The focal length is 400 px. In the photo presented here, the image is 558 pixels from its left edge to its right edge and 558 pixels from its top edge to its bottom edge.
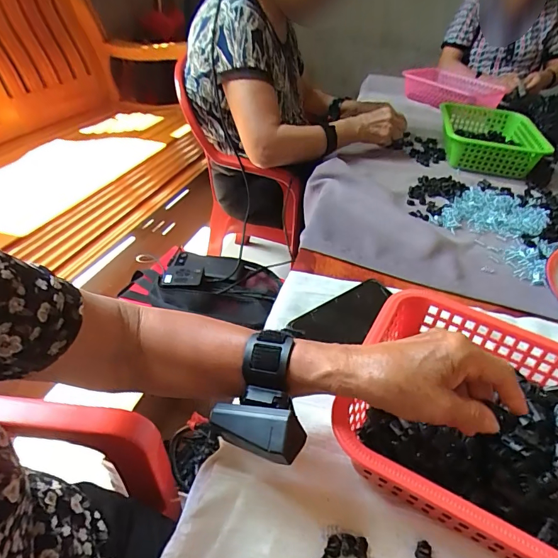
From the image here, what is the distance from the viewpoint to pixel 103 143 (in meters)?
1.220

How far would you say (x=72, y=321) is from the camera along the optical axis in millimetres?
272

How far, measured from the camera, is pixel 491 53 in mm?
1489

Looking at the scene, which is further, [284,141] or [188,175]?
[188,175]

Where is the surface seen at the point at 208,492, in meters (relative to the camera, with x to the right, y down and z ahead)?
(-0.060, 0.181, 0.340)

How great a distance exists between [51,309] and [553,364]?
0.448 metres

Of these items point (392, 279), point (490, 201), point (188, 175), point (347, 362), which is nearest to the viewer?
point (347, 362)

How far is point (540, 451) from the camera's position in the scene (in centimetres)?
33.6

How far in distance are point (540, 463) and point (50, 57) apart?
1704mm

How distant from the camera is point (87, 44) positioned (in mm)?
1420

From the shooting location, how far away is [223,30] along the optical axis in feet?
2.329

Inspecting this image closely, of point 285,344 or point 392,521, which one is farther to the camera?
point 392,521

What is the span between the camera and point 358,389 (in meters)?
0.274

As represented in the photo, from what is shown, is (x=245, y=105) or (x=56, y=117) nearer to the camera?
(x=245, y=105)

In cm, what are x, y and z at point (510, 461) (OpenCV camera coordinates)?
(19.6, 15.5, 33.8)

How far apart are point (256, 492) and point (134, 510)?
0.176 metres

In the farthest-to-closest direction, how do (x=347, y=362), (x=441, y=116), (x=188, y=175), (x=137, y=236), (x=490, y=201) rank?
1. (x=137, y=236)
2. (x=188, y=175)
3. (x=441, y=116)
4. (x=490, y=201)
5. (x=347, y=362)

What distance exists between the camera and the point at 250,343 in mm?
310

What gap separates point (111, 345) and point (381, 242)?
446mm

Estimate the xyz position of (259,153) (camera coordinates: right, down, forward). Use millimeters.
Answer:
(-37, -242, 769)

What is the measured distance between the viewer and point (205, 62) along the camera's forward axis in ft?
2.501

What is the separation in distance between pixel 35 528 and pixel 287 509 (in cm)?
19.0

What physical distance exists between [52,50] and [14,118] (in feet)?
1.047
